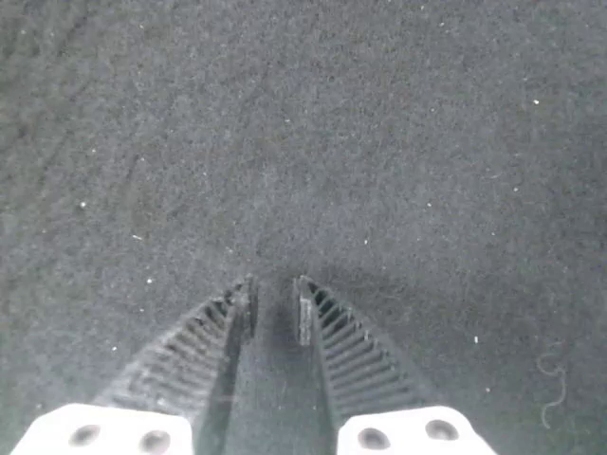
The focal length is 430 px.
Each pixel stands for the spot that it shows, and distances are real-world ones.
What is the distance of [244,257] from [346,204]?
37 millimetres

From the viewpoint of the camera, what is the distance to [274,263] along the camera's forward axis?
138mm

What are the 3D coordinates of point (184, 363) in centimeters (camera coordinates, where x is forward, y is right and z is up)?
(9.1, -2.4, -3.0)

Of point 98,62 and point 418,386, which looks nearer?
point 418,386

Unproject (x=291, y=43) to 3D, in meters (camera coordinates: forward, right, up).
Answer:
(0.143, -0.002, 0.060)

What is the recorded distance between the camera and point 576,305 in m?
0.136

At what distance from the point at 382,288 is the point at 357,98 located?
0.063 metres

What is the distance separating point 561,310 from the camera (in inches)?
5.34

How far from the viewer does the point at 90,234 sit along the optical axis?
0.140 m

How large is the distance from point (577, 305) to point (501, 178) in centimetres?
4.6

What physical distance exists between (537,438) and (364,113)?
0.115 m

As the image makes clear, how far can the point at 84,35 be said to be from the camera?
5.68 inches

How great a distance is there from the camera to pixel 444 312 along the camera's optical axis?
136 millimetres

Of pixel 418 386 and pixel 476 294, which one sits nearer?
pixel 418 386

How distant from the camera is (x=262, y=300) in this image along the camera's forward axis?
0.450 feet

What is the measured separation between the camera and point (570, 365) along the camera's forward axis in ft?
0.441

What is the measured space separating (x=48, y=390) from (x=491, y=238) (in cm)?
14.8

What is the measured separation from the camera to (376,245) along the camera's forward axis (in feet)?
0.453

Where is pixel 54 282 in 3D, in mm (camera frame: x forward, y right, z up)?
(139, -78, -19)

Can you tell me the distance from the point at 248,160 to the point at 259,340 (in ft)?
0.190

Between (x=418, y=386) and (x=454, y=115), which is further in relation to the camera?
(x=454, y=115)
